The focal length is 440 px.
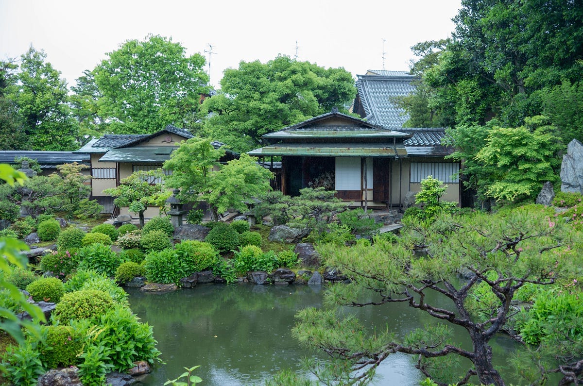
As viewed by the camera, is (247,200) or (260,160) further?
(260,160)

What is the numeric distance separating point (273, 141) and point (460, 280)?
1018cm

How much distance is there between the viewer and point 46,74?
83.5ft

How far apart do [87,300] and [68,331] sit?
1050 mm

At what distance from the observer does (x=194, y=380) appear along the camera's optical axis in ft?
16.7

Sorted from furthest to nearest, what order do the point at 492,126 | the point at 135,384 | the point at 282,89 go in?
the point at 282,89 → the point at 492,126 → the point at 135,384

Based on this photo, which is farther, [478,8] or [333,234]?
[478,8]

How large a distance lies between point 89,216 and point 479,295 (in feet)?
51.1

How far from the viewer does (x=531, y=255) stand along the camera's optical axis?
4.31 m

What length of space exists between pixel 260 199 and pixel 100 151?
356 inches

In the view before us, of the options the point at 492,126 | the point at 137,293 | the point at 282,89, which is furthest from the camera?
the point at 282,89

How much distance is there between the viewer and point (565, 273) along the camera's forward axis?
13.6 ft

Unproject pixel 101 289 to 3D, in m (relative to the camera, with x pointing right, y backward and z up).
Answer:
(-3.59, -8.35, -1.83)

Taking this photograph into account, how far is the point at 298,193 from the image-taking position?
61.5 ft

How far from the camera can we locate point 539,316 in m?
7.50

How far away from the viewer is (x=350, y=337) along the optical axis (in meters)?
4.69

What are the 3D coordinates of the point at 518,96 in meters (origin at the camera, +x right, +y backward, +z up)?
(7.73, -15.04, 3.29)

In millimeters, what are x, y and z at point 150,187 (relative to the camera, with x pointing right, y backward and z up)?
(-4863, -15281, 185)

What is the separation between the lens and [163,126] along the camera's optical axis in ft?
80.4

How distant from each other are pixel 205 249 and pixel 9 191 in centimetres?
790

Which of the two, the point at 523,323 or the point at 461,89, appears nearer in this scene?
the point at 523,323

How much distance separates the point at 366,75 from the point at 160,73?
13.1m

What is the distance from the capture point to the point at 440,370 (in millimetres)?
5395
